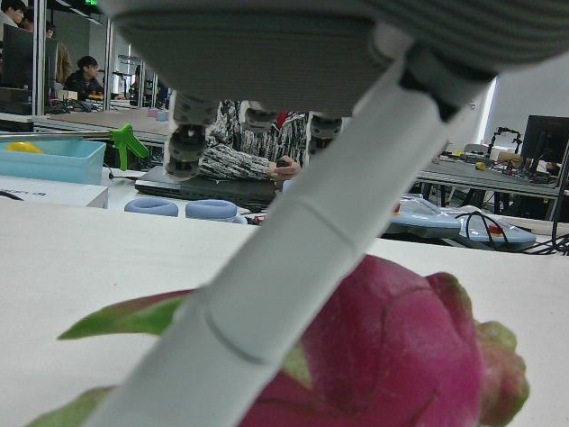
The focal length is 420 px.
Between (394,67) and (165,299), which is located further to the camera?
(165,299)

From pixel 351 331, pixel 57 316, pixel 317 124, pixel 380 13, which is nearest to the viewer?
pixel 380 13

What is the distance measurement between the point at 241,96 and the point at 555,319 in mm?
422

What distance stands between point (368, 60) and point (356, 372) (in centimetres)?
9.2

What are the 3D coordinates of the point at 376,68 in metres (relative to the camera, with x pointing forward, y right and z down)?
(0.084, 0.019, -0.030)

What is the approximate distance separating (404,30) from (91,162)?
35.59 inches

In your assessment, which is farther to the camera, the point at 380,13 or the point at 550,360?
the point at 550,360

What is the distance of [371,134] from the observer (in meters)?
0.064

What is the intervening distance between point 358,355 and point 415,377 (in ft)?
0.061

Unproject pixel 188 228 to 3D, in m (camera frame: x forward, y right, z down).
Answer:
(0.497, -0.114, 0.018)

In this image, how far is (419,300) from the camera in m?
0.142

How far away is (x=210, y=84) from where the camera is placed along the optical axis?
9.4 centimetres

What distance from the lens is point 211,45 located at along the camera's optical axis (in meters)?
0.081

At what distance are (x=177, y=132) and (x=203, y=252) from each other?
0.847 ft

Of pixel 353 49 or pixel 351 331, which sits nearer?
pixel 353 49

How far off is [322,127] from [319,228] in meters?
0.121

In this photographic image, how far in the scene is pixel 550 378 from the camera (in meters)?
0.294

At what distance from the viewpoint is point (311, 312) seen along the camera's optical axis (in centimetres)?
6.3

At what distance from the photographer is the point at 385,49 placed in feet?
0.235

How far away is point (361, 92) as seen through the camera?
9.4 centimetres

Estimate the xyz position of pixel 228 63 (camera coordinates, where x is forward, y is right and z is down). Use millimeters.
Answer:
(86, -12, -31)

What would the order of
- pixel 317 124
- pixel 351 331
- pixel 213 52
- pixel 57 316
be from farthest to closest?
pixel 57 316 > pixel 317 124 > pixel 351 331 > pixel 213 52

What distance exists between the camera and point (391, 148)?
6.4cm
